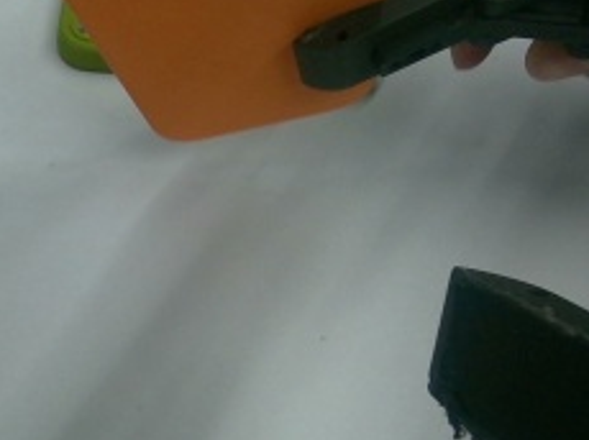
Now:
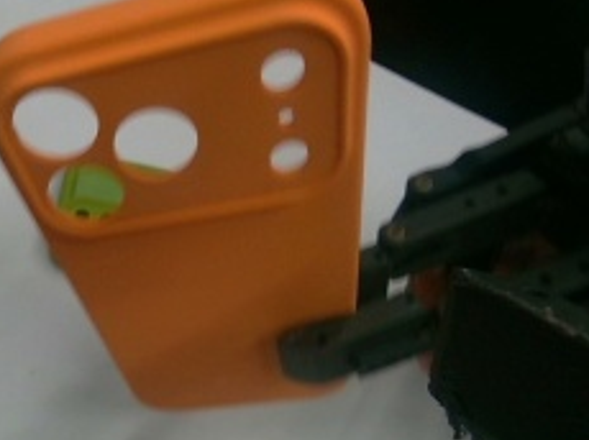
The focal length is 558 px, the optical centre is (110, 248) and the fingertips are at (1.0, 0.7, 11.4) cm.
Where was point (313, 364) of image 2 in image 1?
[334, 67]
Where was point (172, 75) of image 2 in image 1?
out of view
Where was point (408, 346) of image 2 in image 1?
[439, 35]
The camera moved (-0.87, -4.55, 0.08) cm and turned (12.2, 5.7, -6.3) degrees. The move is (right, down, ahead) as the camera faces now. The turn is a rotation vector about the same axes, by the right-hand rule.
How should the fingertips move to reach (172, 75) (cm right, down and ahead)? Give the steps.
Match in image 1: out of view, so can't triangulate
Depth by eye ~ 9.9 cm
Right of the camera = (x - centre x) * depth / focal length = (172 - 110) * 9.9 / 558 = 1.1 cm
Down from the camera = (y - centre y) * depth / focal length = (75 - 248) * 9.9 / 558 = -3.1 cm
Offset = (right, down, depth) - fingertips = (1.1, -3.1, 9.9) - (1.0, 0.7, 11.4) = (0.1, -3.8, -1.5) cm
Would closing now pinch that exact spot? no
